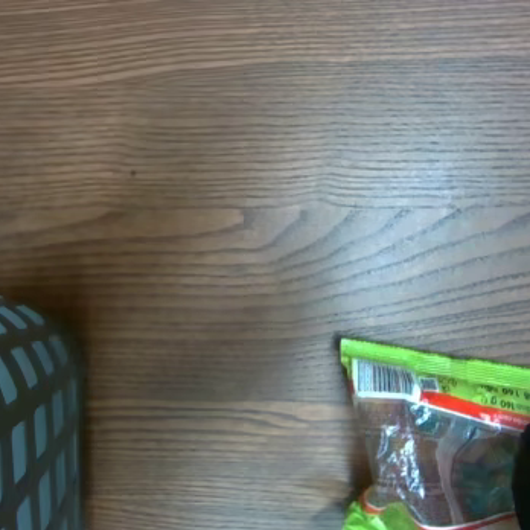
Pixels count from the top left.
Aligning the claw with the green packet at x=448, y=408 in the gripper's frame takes 124 millimetres to the right and 134 millimetres down.
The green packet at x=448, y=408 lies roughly 246 millimetres from the fingertips.
